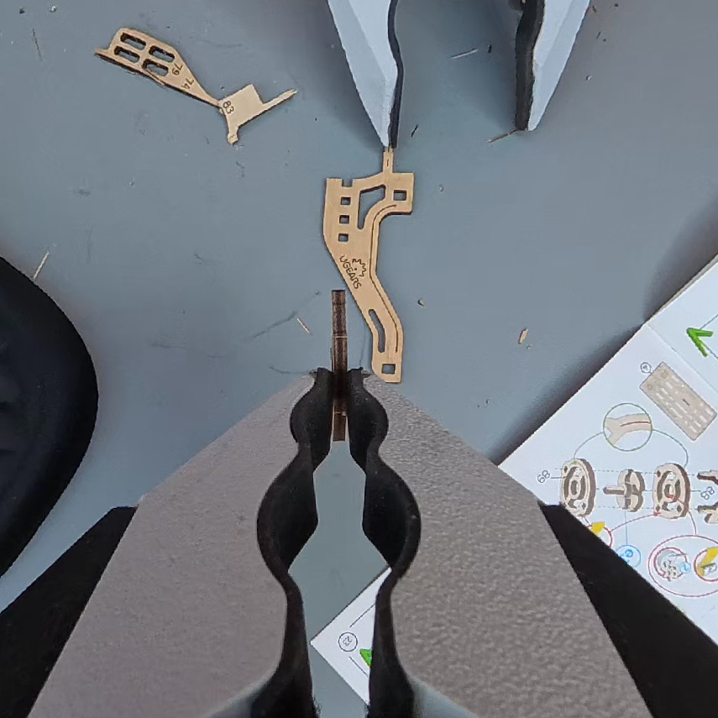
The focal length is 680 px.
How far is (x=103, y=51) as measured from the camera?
0.802 ft

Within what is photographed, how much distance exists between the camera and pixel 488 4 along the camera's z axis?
241mm

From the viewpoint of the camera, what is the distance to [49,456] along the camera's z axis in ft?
0.710

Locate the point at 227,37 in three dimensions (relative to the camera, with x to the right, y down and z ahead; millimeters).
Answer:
(-46, -108, 246)

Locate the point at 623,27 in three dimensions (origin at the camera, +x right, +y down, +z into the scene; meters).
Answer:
(0.086, -0.106, 0.236)

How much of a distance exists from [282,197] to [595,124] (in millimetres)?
106

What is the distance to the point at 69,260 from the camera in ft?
0.786

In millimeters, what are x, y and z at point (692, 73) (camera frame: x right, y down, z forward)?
(107, -90, 233)

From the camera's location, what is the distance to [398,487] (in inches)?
3.87

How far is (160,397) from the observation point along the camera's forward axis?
0.231 m

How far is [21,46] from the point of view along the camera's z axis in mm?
251

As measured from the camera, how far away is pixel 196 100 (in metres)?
0.243

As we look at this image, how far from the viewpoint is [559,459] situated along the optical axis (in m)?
0.213
